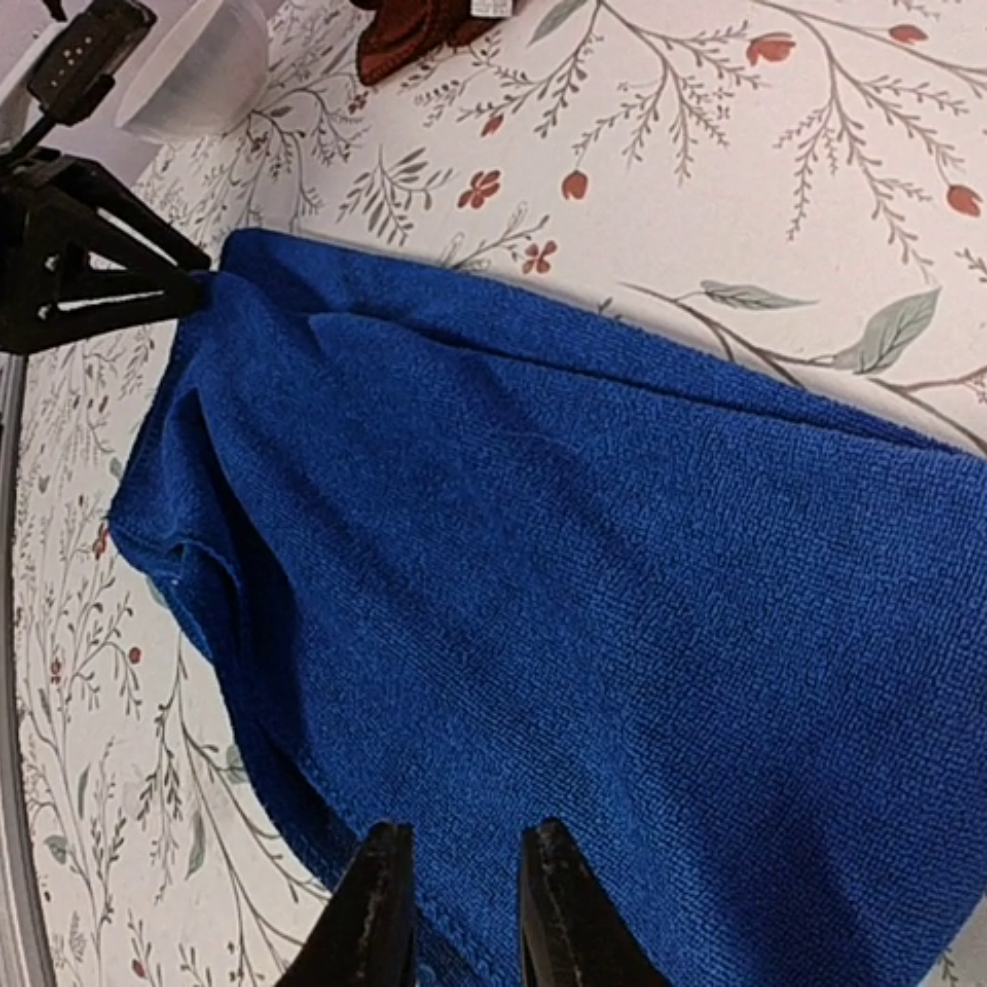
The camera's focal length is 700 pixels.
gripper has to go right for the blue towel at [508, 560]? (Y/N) Y
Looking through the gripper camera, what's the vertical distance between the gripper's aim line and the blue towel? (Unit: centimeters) 0.5 cm up
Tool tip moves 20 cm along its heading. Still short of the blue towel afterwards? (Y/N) N
